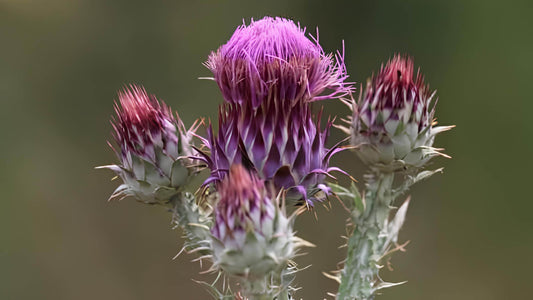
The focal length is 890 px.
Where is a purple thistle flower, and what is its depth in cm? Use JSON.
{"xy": [276, 65], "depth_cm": 23.6}
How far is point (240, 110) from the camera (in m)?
0.243
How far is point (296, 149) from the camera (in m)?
0.239
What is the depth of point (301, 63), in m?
0.240
